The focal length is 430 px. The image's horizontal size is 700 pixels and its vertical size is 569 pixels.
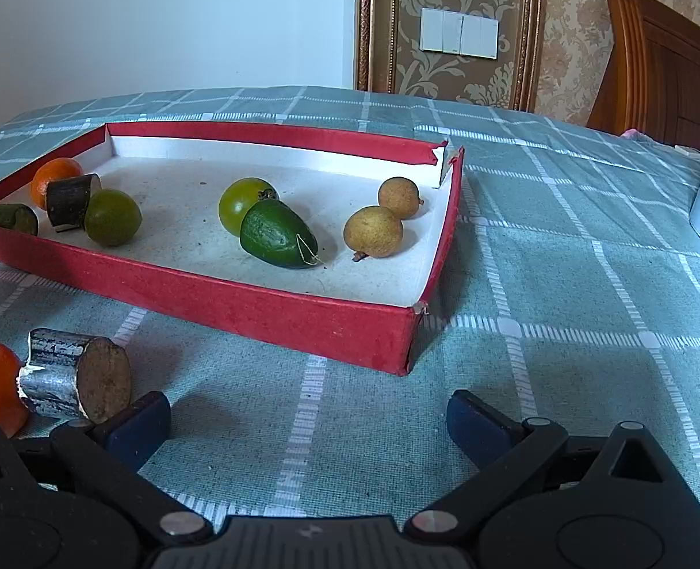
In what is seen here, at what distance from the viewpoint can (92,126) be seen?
44.7 cm

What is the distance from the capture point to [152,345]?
17.1 cm

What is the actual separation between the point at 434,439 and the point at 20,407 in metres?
0.155

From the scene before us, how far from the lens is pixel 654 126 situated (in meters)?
0.822

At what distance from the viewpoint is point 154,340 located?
0.571 feet

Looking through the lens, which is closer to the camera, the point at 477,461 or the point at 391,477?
the point at 477,461

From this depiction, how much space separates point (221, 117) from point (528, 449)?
45.6 centimetres

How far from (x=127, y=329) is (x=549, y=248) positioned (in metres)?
0.247

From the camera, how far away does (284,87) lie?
1.870 feet

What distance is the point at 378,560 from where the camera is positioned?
0.048 metres

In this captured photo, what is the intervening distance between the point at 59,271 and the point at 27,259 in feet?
0.099

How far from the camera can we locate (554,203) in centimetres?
31.5

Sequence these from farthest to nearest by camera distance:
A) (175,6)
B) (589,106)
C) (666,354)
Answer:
(589,106)
(175,6)
(666,354)

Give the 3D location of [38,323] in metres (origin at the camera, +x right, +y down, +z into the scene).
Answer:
(-0.155, 0.019, 0.174)

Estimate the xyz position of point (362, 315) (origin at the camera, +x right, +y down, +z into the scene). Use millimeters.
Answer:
(4, 11, 149)

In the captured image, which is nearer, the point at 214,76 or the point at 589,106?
the point at 214,76

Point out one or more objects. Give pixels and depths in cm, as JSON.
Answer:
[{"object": "red box", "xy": [221, 306], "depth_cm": 16.5}, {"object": "green fruit", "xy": [112, 216], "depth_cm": 21.3}, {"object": "green tomato", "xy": [241, 203], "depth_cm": 22.1}, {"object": "avocado-like fruit", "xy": [276, 235], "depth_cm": 20.5}, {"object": "checked tablecloth", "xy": [572, 278], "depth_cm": 23.2}, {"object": "dark cane stub", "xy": [70, 199], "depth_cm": 22.1}]

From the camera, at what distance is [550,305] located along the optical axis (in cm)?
21.2
